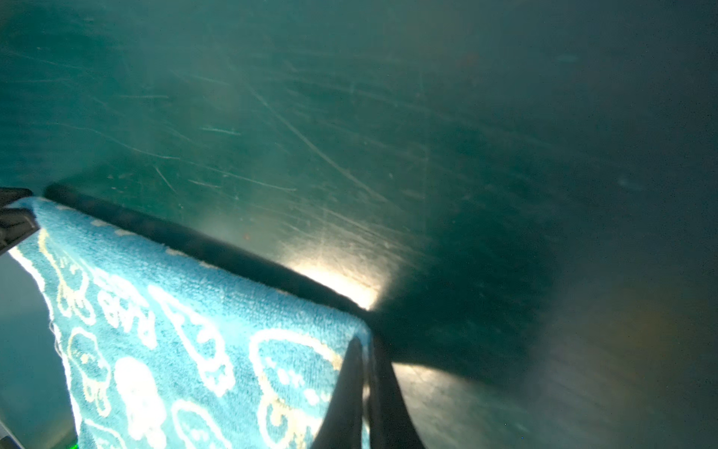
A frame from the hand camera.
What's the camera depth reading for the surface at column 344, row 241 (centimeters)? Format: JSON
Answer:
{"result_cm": 9.0}
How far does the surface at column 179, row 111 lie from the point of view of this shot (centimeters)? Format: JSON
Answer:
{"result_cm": 10.4}
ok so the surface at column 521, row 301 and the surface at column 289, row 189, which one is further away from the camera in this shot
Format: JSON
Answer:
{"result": "surface at column 289, row 189"}
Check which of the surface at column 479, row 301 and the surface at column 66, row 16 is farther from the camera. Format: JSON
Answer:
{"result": "surface at column 66, row 16"}
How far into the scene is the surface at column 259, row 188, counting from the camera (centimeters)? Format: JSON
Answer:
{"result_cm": 9.9}
